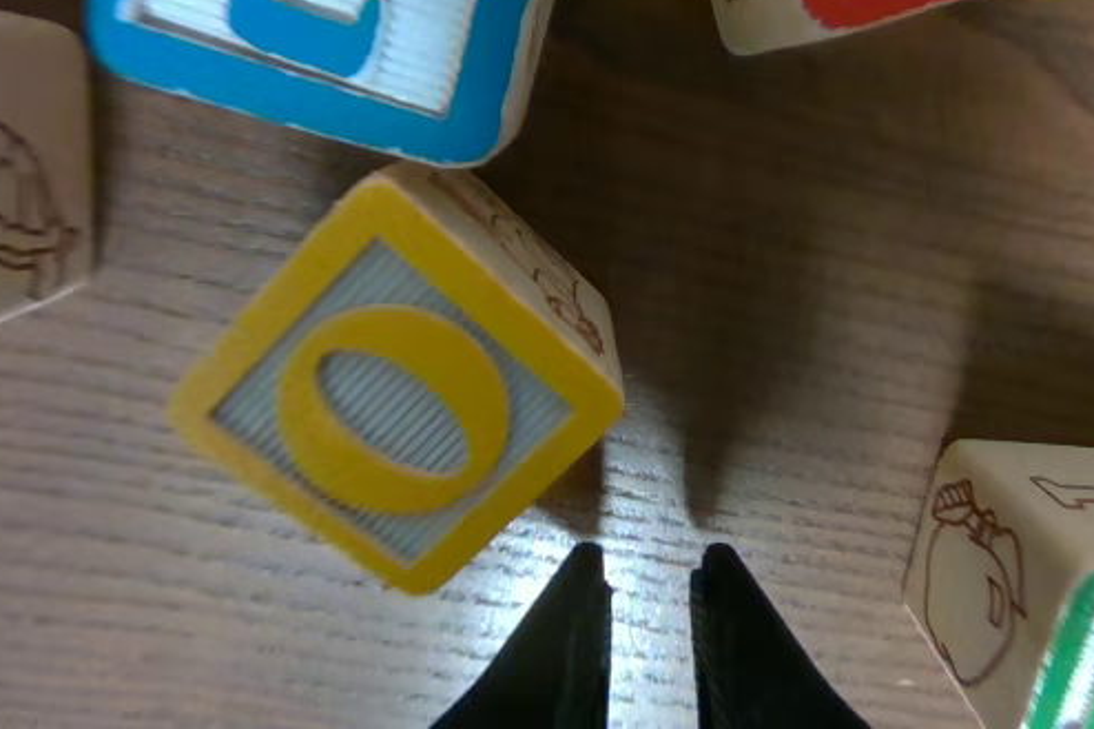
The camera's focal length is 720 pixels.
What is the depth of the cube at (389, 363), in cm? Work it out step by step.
Actual size ≈ 2.9 cm
Edge pixels: (284, 266), (535, 496)
Apparent size = √((535 - 284)² + (496 - 266)²) = 340 px
Depth = focal length · actual size / apparent size = 720 · 2.9 / 340 = 6.1 cm
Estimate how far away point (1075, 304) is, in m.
0.10
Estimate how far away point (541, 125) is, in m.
0.09
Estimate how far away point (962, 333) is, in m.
0.10
